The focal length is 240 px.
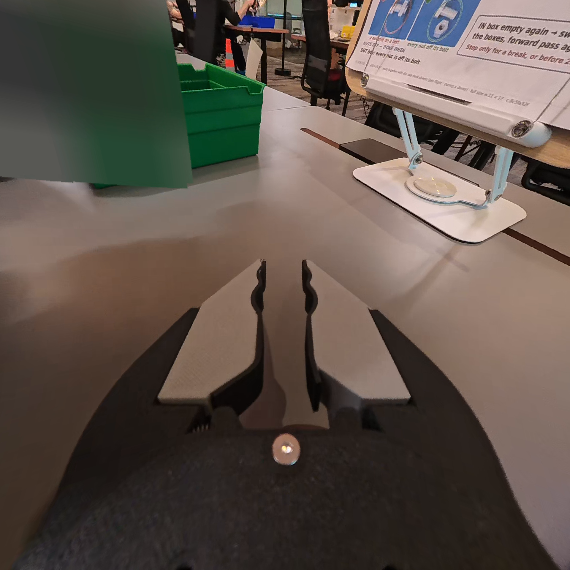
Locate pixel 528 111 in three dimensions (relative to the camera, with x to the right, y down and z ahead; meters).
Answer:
(0.204, -0.146, 0.200)

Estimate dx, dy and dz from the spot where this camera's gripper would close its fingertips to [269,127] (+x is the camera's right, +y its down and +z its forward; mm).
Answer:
(-35, -350, 400)

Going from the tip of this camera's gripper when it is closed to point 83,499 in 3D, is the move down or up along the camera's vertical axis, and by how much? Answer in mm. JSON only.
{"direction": "down", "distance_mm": 56}

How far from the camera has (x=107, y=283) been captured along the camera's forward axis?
22.6 centimetres

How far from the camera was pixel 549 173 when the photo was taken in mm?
1311

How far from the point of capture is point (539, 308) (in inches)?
9.27

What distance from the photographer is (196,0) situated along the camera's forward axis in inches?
69.40

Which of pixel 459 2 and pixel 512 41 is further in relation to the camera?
pixel 459 2

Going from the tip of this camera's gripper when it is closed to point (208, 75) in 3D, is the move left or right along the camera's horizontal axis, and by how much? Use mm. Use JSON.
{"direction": "left", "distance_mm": 151}

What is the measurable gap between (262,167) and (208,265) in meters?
0.247

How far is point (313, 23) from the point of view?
2.150m

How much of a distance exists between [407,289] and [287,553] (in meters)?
0.243

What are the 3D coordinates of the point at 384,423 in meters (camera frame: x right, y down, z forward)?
(0.024, 0.034, 0.058)

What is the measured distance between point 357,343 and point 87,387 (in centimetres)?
18.9

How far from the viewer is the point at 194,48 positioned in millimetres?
1929

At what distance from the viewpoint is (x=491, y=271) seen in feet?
0.876

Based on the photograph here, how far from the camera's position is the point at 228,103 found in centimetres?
35.2

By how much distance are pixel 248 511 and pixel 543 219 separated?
51.0cm

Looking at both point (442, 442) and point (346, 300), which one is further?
point (346, 300)

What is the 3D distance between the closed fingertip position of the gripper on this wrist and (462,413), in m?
0.113

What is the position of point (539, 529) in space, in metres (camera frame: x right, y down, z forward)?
(0.139, 0.133, 0.131)

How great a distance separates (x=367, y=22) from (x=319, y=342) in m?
0.429

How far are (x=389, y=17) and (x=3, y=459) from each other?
526mm

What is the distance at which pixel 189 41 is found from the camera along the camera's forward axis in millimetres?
3326

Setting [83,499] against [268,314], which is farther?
[268,314]

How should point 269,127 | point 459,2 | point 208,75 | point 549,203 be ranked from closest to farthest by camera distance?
point 459,2
point 549,203
point 208,75
point 269,127

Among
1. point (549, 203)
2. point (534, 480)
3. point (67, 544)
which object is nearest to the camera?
point (67, 544)
